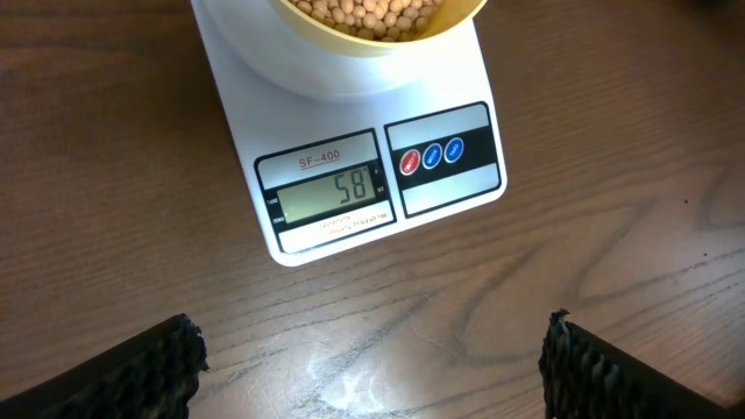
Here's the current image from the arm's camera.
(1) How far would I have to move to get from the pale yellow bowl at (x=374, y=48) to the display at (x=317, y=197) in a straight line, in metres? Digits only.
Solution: 0.087
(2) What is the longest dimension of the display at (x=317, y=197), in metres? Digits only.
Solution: 0.051
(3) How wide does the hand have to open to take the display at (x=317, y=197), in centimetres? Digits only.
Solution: 1.8
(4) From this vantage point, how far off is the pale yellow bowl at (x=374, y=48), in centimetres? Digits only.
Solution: 14.9
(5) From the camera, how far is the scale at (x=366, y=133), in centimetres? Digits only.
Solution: 20.9
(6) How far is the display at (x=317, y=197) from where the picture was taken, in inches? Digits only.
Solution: 8.1
